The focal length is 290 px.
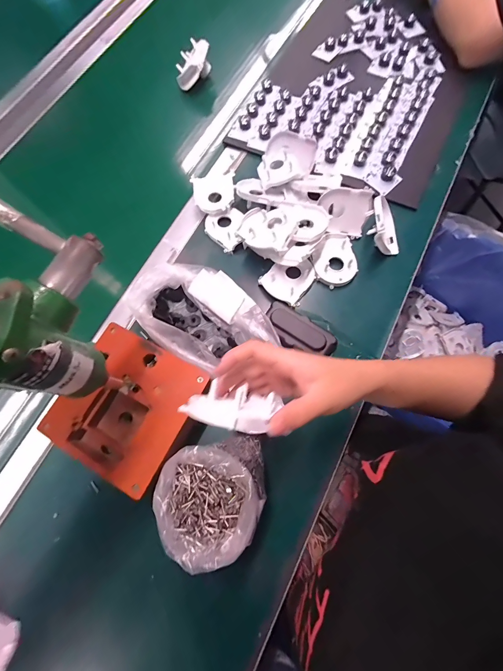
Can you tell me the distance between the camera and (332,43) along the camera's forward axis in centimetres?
57.2

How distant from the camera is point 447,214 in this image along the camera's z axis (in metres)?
0.671

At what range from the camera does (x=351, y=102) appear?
535mm

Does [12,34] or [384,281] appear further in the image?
[12,34]

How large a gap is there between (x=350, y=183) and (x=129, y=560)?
27.72 inches

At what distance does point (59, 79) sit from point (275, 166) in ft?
1.689

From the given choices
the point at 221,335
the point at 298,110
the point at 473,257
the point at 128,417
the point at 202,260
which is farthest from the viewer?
the point at 473,257

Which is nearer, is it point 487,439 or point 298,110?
point 487,439

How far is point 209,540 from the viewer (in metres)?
0.286

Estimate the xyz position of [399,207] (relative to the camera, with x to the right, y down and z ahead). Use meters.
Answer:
(0.235, -0.203, 0.462)

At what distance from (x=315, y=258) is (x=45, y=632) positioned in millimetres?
588

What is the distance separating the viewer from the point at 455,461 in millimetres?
244

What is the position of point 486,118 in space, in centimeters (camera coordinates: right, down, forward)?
(55.2, -51.0, 68.3)

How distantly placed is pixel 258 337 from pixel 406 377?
181mm

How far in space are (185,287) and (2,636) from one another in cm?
37.0

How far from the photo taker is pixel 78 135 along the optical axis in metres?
0.613

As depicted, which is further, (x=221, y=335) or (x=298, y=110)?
(x=298, y=110)

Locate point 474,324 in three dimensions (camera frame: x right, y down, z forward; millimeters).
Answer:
(595, -30, 775)

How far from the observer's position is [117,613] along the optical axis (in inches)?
15.52

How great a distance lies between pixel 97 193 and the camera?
0.661m

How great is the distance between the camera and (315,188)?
17.75 inches

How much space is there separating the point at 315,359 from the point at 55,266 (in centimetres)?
21.7

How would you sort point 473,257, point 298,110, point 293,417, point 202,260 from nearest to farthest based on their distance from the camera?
1. point 293,417
2. point 202,260
3. point 298,110
4. point 473,257
